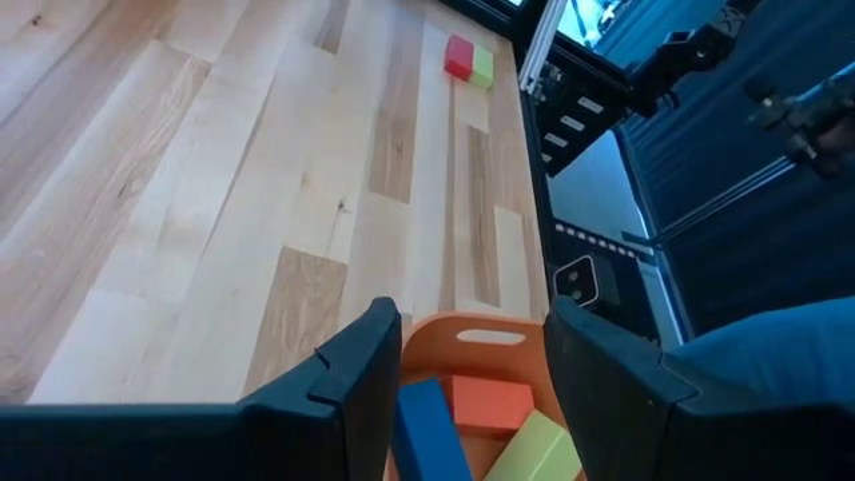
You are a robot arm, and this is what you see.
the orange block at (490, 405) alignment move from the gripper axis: right by 2.6 cm / down by 12.9 cm
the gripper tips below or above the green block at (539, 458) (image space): above
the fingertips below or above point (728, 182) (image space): below
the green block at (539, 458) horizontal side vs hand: right
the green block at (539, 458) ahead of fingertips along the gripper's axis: 9.0 cm
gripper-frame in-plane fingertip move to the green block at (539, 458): right by 5.0 cm / down by 14.0 cm
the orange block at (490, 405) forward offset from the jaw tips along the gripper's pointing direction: 12.1 cm
